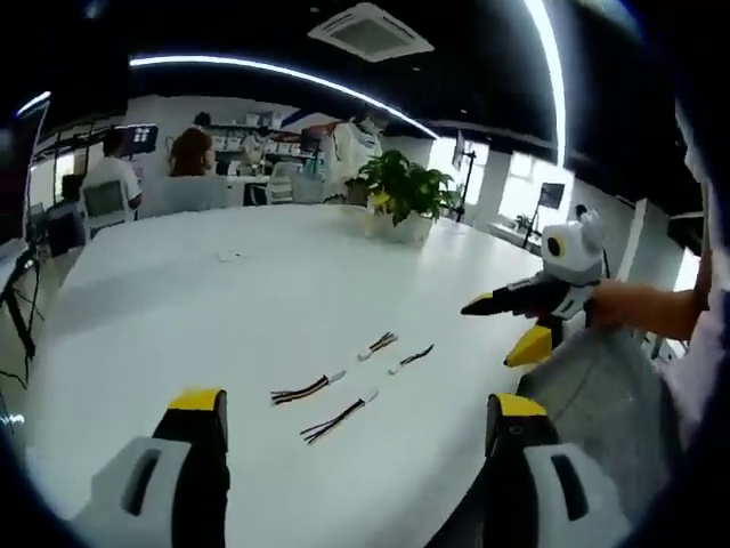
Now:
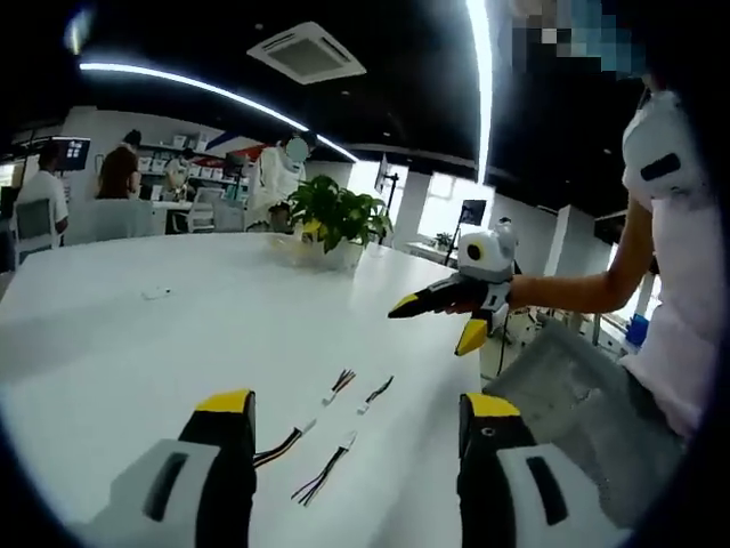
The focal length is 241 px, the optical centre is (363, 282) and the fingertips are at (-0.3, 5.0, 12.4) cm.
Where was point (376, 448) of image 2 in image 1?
[396, 406]
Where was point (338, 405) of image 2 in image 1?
[371, 363]
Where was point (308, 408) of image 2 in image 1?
[341, 361]
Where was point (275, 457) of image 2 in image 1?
[299, 397]
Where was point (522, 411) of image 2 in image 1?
[551, 409]
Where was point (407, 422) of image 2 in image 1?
[433, 389]
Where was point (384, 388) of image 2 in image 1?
[422, 355]
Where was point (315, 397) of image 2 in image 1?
[350, 352]
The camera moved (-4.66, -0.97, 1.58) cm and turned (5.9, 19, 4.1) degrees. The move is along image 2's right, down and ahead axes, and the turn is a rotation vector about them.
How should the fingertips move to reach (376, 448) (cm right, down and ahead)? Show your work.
In image 1: (396, 406)
Lens distortion: large, but it mostly cancels out here
Without the rotation = (396, 406) rotated by (-5.9, -19, -4.1) degrees = (325, 440)
Parallax in x = 325 - 376 = -51 px
Pixels from centre = 325 - 363 = -38 px
Depth = (focal length * move right - pixels from centre * move ahead) / parallax = (241 * (-4.66) - (-38) * 1.58) / (-51) = (-1123.06 - (-60.04)) / (-51) = -1063.02 / (-51) = 20.8 cm
Right of the camera ~ 1.4 cm
Down from the camera ~ 17.3 cm
Offset = (right, down, depth) - fingertips = (1.4, 17.3, 20.8) - (-0.3, 5.0, 12.4) = (1.7, 12.3, 8.4) cm
Between the fingers? no
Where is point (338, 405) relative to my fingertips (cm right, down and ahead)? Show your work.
In image 1: (371, 363)
Lens distortion: too large to triangulate
Estimated depth ~ 25.6 cm
Right of the camera ~ -3.0 cm
Down from the camera ~ 14.5 cm
Offset = (right, down, depth) - fingertips = (-3.0, 14.5, 25.6) - (-0.3, 5.0, 12.4) = (-2.7, 9.5, 13.2) cm
Between the fingers? no
